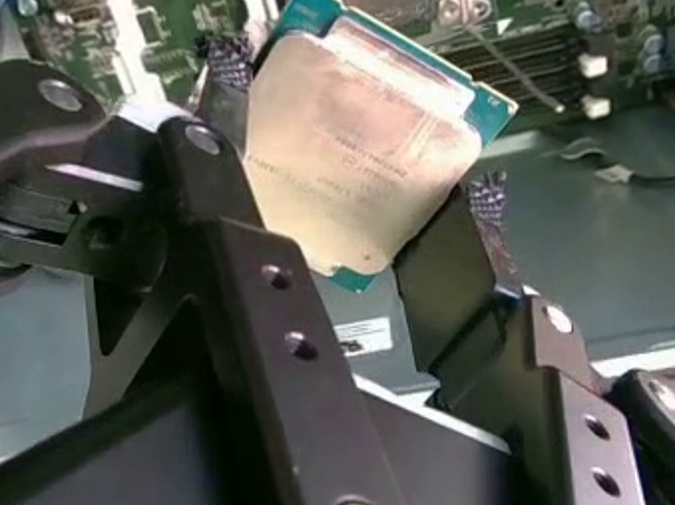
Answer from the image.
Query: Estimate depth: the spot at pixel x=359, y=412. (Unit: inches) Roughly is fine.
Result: The spot at pixel x=359, y=412 sits about 3 inches away.
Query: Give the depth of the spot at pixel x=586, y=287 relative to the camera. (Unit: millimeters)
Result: 283 millimeters from the camera.
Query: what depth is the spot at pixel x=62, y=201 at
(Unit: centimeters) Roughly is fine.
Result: 10 centimeters.
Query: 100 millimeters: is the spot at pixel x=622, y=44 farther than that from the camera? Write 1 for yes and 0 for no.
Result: 1
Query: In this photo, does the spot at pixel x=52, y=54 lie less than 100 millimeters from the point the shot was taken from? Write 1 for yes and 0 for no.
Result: 0
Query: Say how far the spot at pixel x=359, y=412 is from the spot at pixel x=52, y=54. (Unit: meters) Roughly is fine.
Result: Somewhere around 0.30 meters.
